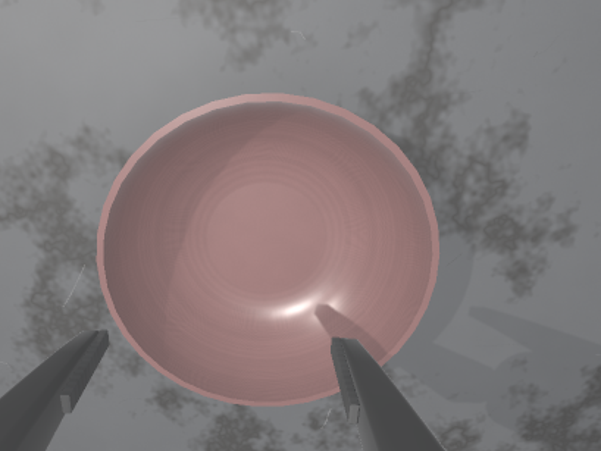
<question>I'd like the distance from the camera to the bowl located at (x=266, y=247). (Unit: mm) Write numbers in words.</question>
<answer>two hundred forty-seven millimetres</answer>
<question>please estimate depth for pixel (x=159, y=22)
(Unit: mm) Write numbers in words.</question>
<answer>two hundred twelve millimetres</answer>
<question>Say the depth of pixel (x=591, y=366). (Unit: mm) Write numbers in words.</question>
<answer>two hundred ninety-four millimetres</answer>
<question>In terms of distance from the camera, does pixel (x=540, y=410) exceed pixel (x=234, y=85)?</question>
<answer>yes</answer>
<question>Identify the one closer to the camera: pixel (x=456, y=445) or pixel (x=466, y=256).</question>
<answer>pixel (x=466, y=256)</answer>
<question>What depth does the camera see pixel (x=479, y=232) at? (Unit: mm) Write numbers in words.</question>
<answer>two hundred fifty-nine millimetres</answer>
